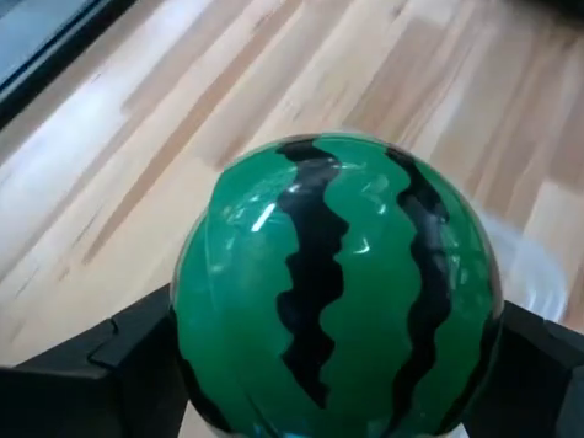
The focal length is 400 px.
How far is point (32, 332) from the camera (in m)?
0.269
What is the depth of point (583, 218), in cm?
31.0
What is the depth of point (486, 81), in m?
0.362
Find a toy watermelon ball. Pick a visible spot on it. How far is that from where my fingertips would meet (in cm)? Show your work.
Where the fingertips would meet: pixel (323, 290), depth ≈ 11.0 cm
Toy watermelon ball: pixel (336, 294), depth ≈ 6.2 cm
Ahead = object depth − fingertip depth = 6.2 − 11.0 = -4.8 cm
Right of the fingertips ≈ -0.2 cm
Down from the fingertips ≈ -0.7 cm
Straight-line distance = √(ahead² + right² + down²) = √((-4.8)² + (-0.2)² + (-0.7)²) = 4.9 cm
